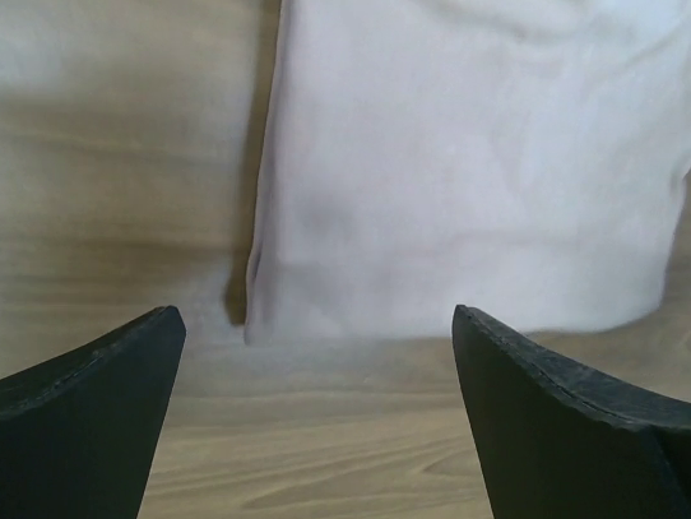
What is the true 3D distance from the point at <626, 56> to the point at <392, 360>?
19.3 cm
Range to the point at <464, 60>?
21.0 cm
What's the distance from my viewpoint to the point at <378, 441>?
24.4 cm
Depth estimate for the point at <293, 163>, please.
18.8 cm
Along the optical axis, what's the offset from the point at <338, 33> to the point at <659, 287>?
13.7 cm
